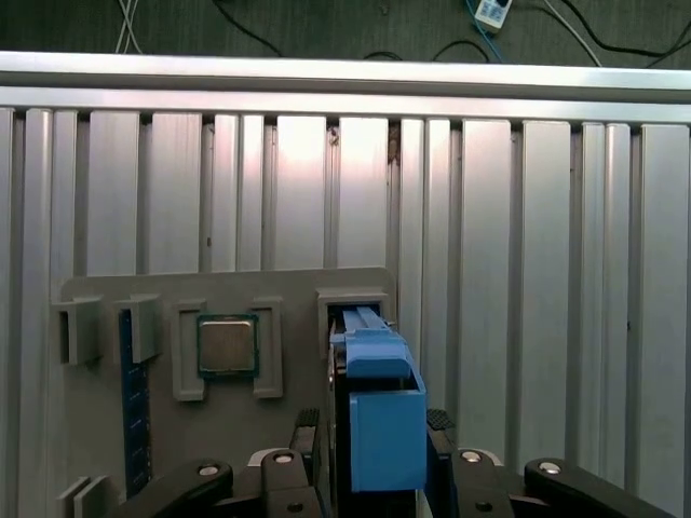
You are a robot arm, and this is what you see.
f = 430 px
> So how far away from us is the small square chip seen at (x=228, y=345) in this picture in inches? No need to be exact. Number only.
10
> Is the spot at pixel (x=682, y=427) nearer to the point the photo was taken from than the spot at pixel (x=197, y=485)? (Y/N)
N
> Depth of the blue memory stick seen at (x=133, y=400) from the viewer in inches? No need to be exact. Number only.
10
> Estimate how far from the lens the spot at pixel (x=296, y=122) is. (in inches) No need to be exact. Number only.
11
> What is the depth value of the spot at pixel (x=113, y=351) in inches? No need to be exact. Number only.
10
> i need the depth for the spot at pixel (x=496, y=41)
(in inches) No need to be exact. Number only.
44
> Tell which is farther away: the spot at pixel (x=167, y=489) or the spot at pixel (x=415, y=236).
spot at pixel (x=415, y=236)
